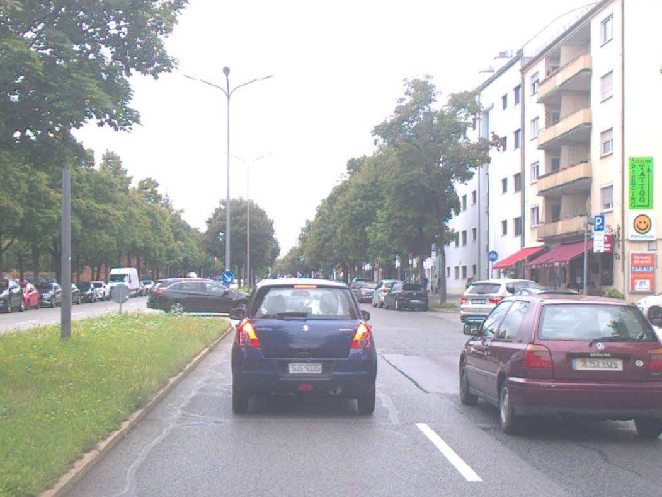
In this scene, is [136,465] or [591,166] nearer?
[136,465]

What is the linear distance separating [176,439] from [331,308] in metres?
2.67

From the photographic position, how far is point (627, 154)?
49.6 meters

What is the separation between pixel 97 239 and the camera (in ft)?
249

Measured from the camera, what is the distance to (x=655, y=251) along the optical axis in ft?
162

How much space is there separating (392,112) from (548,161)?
1376 centimetres

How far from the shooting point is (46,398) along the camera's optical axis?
10.8 meters

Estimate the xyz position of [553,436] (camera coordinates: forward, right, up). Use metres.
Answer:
(10.06, 2.20, -1.77)

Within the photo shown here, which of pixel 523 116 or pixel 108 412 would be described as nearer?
pixel 108 412

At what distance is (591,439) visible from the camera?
9992mm

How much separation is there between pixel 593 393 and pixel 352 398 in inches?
127

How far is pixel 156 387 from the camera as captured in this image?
37.0 feet

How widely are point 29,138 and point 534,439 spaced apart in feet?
21.9

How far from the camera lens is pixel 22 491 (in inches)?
250

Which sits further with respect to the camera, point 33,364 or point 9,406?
point 33,364

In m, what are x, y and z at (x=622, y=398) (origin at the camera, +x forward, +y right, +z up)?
(9.41, 2.69, -1.32)

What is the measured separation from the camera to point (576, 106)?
59.5m

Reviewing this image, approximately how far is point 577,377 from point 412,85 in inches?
1884

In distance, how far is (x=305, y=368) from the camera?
11144mm

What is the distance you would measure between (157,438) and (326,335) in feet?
7.76

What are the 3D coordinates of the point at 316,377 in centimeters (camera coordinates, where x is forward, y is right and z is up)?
(1111, -16, -135)

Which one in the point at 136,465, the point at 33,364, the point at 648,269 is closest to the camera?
the point at 136,465

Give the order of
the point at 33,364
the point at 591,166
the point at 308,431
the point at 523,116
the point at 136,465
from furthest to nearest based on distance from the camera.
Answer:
1. the point at 523,116
2. the point at 591,166
3. the point at 33,364
4. the point at 308,431
5. the point at 136,465
